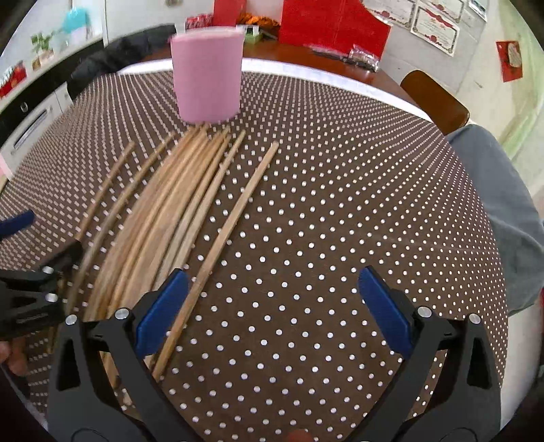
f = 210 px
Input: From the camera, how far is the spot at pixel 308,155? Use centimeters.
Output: 20.8cm.
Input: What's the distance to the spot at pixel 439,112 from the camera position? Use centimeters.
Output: 49.7cm.
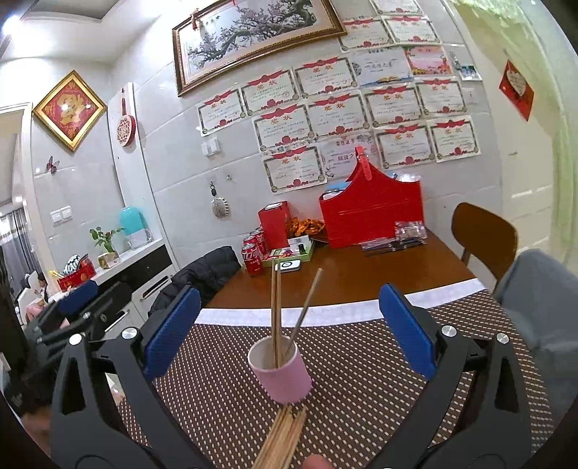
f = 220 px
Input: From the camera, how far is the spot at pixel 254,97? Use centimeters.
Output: 97.2cm.
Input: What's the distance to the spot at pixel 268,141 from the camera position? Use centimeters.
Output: 102.6cm.
